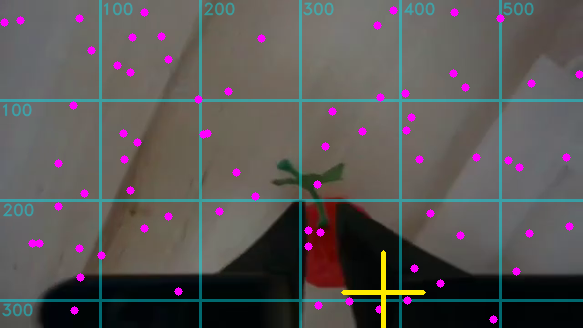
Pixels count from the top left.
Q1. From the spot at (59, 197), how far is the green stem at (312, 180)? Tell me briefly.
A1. Around 114 mm.

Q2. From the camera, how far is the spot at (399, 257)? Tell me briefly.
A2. 65 mm or so.

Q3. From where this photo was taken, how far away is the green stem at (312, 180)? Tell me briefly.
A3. About 138 mm from the camera.

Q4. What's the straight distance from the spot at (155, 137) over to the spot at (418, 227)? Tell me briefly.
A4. Estimated: 132 mm.

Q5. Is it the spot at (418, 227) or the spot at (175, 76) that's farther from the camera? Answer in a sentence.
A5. I think the spot at (418, 227).

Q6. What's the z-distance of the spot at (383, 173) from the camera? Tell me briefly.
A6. 140 mm from the camera.

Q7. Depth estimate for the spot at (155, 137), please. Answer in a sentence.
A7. Its depth is about 128 mm.

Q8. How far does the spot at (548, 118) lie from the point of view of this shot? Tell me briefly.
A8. About 142 mm.

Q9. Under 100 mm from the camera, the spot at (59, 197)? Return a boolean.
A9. false

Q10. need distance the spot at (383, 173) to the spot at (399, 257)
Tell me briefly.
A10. Approximately 80 mm.

